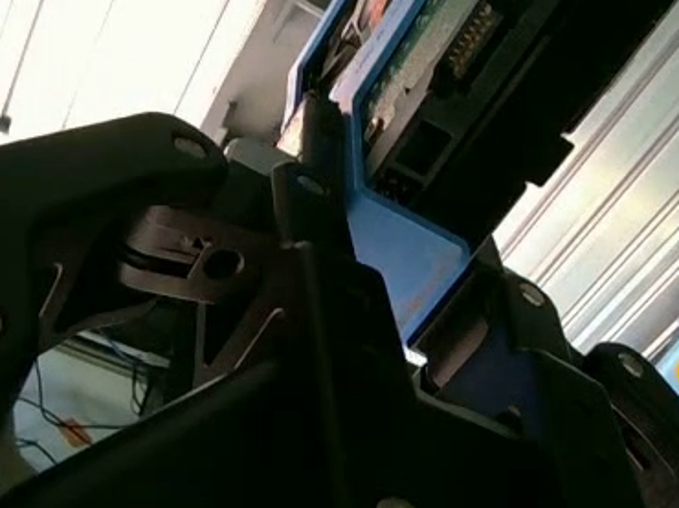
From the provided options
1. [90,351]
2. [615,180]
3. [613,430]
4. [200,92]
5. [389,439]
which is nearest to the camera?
[389,439]

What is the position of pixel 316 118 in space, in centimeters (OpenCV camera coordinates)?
(-0.5, -2.8, 15.0)

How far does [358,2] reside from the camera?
21.6cm

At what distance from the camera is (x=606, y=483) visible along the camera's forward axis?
0.087 metres

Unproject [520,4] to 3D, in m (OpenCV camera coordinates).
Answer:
(0.030, -0.041, 0.119)

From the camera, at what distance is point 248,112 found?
0.473m

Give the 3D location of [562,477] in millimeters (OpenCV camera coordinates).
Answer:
(26, 26, 84)

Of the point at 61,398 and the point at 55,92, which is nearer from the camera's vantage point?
the point at 55,92

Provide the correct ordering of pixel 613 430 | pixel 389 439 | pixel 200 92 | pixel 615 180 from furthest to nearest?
1. pixel 615 180
2. pixel 200 92
3. pixel 613 430
4. pixel 389 439

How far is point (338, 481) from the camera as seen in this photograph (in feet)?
0.225

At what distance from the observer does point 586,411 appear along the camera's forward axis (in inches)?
3.81

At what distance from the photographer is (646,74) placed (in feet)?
1.526

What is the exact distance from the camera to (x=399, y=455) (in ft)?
0.244

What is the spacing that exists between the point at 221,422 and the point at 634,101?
465mm

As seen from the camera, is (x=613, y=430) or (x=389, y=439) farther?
(x=613, y=430)

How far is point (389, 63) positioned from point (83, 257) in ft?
0.271

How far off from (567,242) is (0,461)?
19.99 inches

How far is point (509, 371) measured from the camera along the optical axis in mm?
109

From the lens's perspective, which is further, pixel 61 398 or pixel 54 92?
pixel 61 398

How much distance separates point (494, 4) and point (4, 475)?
0.100 metres

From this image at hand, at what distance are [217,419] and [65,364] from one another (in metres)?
1.535

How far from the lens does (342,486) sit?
0.068 m

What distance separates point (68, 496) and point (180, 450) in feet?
0.039
